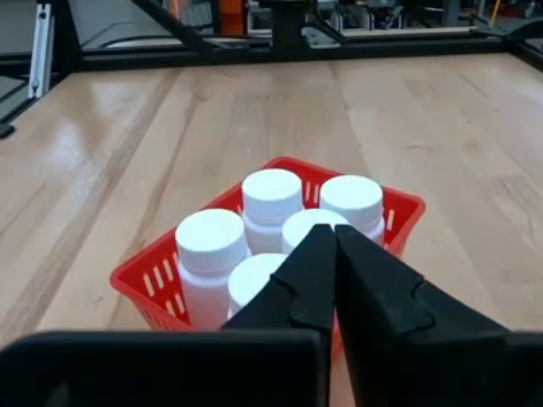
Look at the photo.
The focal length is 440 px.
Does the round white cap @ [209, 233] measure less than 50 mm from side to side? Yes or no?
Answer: yes
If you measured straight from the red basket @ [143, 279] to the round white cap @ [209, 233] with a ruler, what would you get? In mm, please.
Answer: 48 mm
